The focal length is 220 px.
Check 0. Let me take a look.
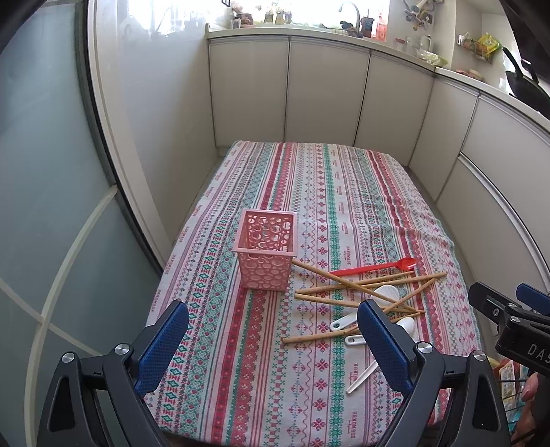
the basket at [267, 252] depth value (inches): 10.2
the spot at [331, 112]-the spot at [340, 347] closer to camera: spot at [340, 347]
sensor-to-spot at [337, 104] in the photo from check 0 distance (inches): 40.0
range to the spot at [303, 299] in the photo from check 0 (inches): 12.2
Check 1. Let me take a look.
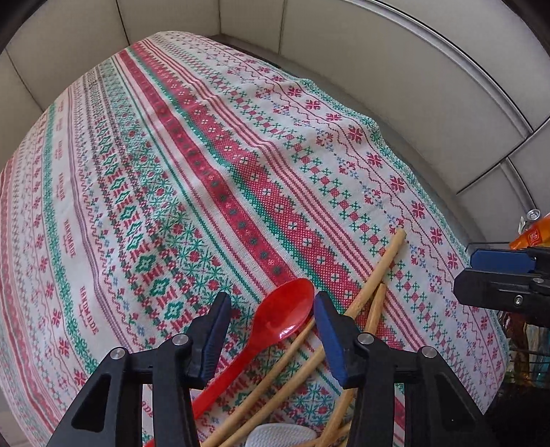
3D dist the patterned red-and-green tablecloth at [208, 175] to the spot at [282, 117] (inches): 3.6
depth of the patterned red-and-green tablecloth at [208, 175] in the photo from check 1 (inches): 5.9
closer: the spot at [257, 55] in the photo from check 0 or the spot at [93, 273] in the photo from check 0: spot at [93, 273] in the photo from check 0
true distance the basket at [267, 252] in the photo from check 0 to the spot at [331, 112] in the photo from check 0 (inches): 41.7
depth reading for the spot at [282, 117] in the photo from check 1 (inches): 7.4
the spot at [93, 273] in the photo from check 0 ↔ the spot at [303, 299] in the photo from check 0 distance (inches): 13.7
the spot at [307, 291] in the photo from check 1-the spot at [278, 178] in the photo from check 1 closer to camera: spot at [307, 291] in the photo from check 1
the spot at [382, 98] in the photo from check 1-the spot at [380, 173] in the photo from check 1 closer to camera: spot at [380, 173] in the photo from check 1
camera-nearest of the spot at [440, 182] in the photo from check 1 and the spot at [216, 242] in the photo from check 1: spot at [216, 242] in the photo from check 1
